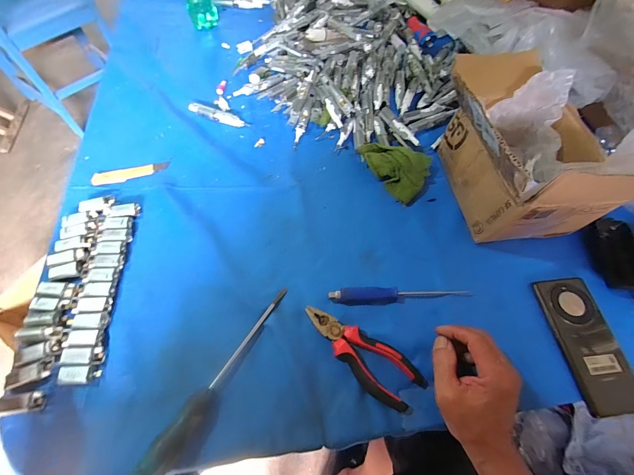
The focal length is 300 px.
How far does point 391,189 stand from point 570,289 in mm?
277

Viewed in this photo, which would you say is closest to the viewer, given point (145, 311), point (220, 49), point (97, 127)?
point (145, 311)

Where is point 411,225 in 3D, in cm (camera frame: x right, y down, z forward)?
(14.4, -1.8, 46.2)

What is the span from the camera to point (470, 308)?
40.7 cm

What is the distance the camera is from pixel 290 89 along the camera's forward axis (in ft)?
1.92

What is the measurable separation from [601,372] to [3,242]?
5.498 feet

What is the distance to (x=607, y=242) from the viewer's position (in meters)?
0.44

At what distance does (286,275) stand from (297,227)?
0.08 metres

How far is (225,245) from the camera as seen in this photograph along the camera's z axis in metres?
0.44

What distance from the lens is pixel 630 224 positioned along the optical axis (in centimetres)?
44.2

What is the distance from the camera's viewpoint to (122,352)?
0.37 meters

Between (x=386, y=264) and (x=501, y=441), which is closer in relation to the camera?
(x=501, y=441)

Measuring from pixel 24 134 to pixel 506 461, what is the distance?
1.91m

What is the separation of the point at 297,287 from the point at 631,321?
44.4 centimetres

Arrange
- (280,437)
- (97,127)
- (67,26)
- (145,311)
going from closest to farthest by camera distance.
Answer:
1. (280,437)
2. (145,311)
3. (97,127)
4. (67,26)

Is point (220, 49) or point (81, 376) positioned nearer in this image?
point (81, 376)

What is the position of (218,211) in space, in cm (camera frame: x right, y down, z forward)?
(-15.1, -3.9, 46.4)

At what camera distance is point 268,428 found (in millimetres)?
336

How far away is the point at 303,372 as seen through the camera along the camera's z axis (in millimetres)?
357

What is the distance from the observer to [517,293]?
0.42 meters

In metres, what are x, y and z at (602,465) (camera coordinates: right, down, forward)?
(0.662, 0.530, 0.703)

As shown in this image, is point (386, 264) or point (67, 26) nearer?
point (386, 264)

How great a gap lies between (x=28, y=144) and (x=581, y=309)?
6.249 ft
